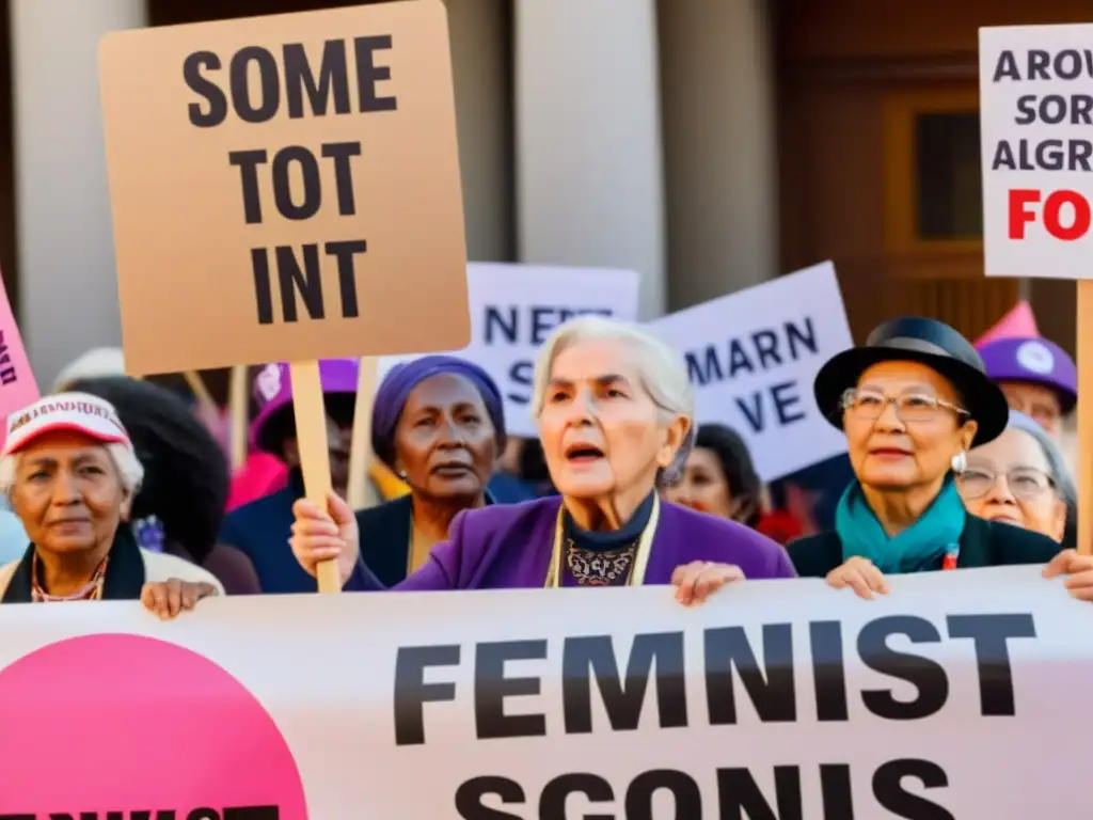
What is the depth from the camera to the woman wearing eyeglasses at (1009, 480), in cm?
838.3
